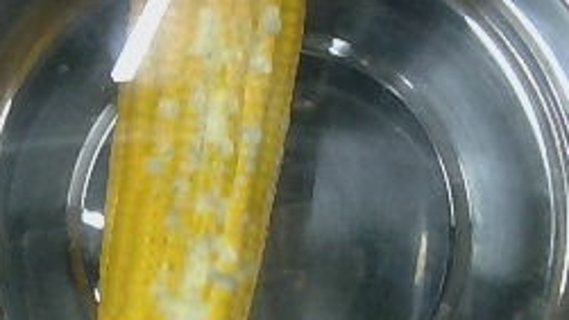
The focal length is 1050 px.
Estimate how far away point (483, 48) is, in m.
0.289
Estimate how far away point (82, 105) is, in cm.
29.5
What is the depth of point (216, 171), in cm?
29.2
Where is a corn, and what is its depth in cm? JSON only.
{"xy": [205, 71], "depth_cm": 28.8}
